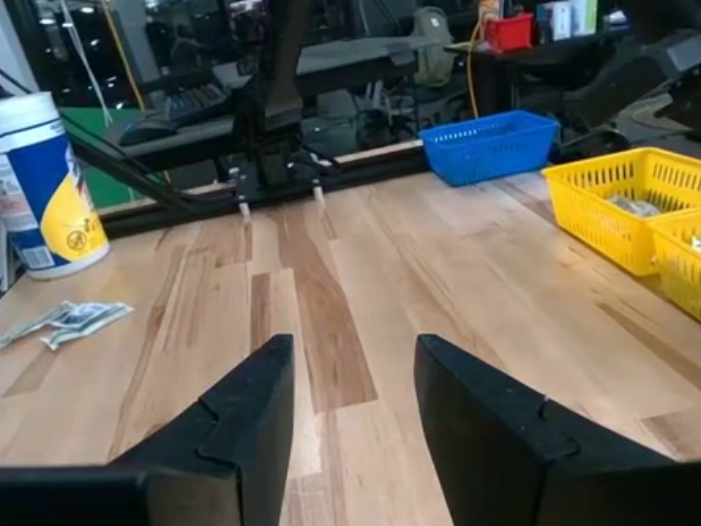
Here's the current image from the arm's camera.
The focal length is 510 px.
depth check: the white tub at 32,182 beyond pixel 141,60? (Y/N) N.
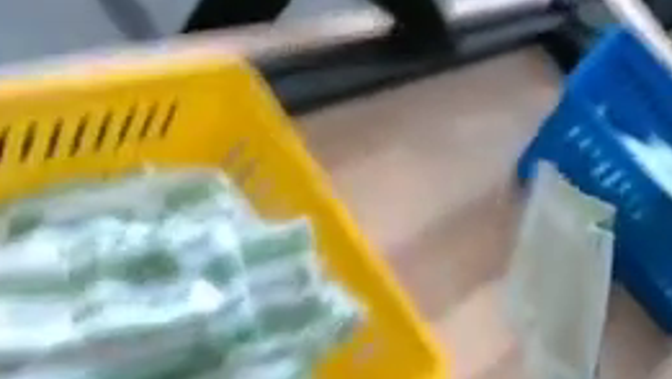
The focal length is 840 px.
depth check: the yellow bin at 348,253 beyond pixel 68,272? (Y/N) Y.
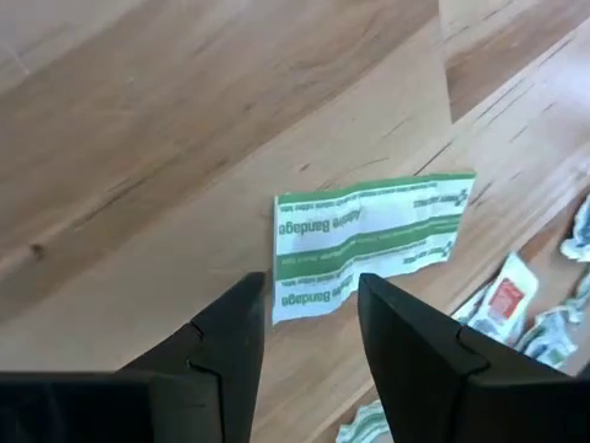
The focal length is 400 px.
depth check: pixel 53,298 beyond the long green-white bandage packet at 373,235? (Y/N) N.
